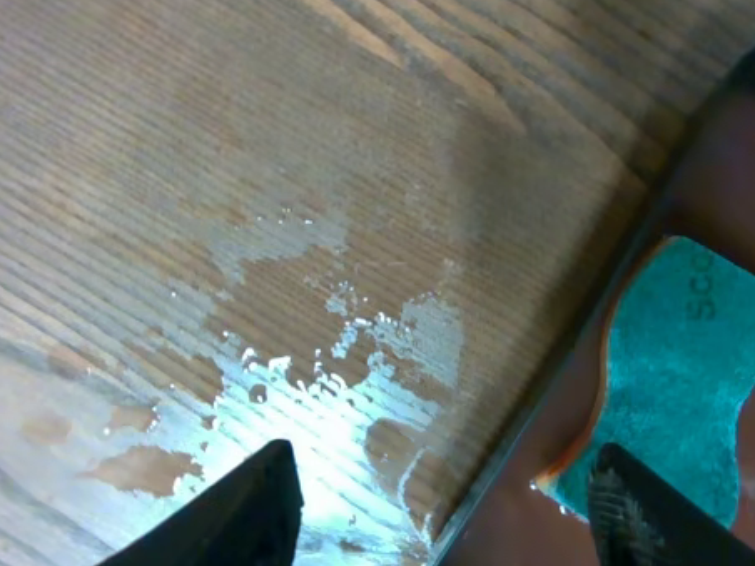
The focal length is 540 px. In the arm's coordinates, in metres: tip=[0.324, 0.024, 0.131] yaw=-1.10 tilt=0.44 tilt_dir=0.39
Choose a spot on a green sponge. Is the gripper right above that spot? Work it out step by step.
Green sponge: pixel (705, 326)
Spot straight below the gripper: (431, 351)
Gap right in the image ≈ 0.104 m
Gap up in the image ≈ 0.014 m
Image right, in the arm's axes = (cos(yaw), sin(yaw)) = (cos(-1.10), sin(-1.10)) = (0.454, -0.891)
Image up, in the arm's axes = (-sin(yaw), cos(yaw)) = (0.891, 0.454)
Move = gap right × image right + gap up × image up = 0.104 × (0.454, -0.891) + 0.014 × (0.891, 0.454) = (0.060, -0.086) m
Goal = tip + move = (0.324, 0.024) + (0.060, -0.086) = (0.384, -0.062) m
Length of the move = √(0.060² + (-0.086)²) = 0.105 m
Lined up (within 0.02 m)? 0.105 ≥ 0.02, so no
